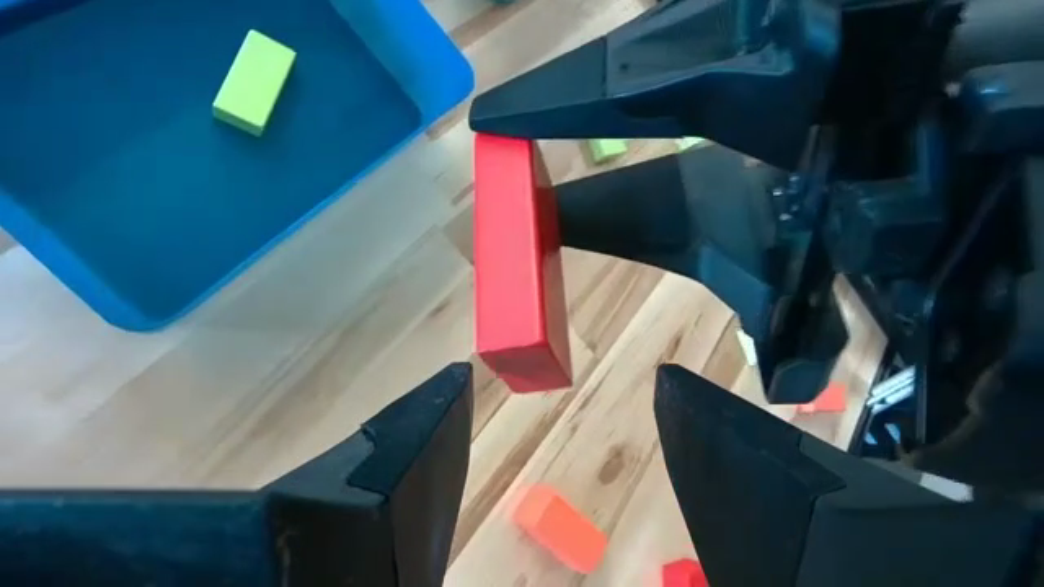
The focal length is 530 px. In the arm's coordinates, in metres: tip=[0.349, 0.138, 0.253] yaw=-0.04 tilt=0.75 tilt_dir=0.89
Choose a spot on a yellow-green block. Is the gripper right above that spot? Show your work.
Yellow-green block: at (256, 80)
Going straight down, the gripper lands at: (338, 413)
Gap right in the image ~ -0.070 m
Gap up in the image ~ 0.202 m
Image right, in the arm's axes = (cos(yaw), sin(yaw)) = (cos(-0.04), sin(-0.04)) = (0.999, -0.040)
Image up, in the arm's axes = (-sin(yaw), cos(yaw)) = (0.040, 0.999)
Move = gap right * image right + gap up * image up = -0.070 * (0.999, -0.040) + 0.202 * (0.040, 0.999) = (-0.062, 0.205) m
New position = tip + move = (0.349, 0.138) + (-0.062, 0.205) = (0.287, 0.343) m
Distance to move = sqrt((-0.062)**2 + 0.205**2) = 0.214 m
Lined up (within 0.02 m)? 0.214 >= 0.02, so no
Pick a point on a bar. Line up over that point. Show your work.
Bar: at (516, 260)
Going straight down, the gripper lands at: (338, 413)
Gap right in the image ~ -0.009 m (measured parallel to the ground, though from here the point appears right of the landing spot)
Gap up in the image ~ 0.030 m
Image right, in the arm's axes = (cos(yaw), sin(yaw)) = (cos(-0.04), sin(-0.04)) = (0.999, -0.040)
Image up, in the arm's axes = (-sin(yaw), cos(yaw)) = (0.040, 0.999)
Move = gap right * image right + gap up * image up = -0.009 * (0.999, -0.040) + 0.030 * (0.040, 0.999) = (-0.008, 0.030) m
New position = tip + move = (0.349, 0.138) + (-0.008, 0.030) = (0.341, 0.168) m
Distance to move = sqrt((-0.008)**2 + 0.030**2) = 0.031 m
Already lined up (within 0.02 m)? 0.031 >= 0.02, so no
